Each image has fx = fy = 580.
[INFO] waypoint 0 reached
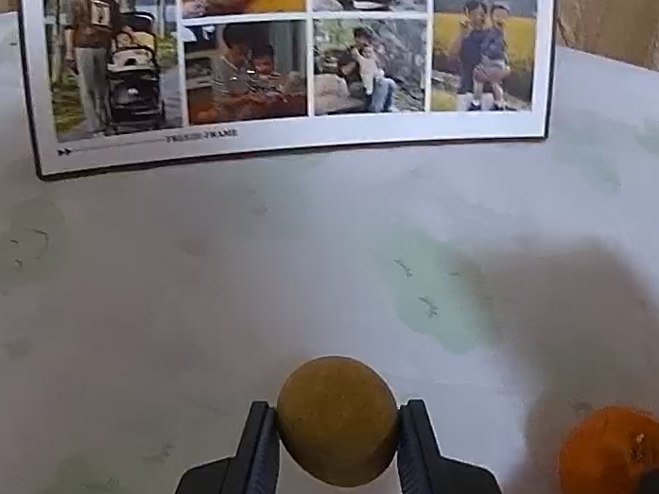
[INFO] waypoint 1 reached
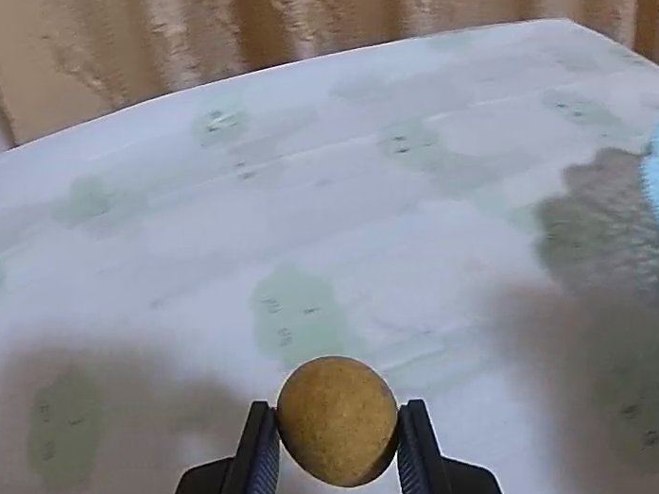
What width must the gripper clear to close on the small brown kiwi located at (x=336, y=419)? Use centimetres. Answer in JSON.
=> {"result_cm": 2.4}
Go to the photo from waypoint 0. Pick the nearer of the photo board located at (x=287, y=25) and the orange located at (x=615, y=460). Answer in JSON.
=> {"result": "orange"}
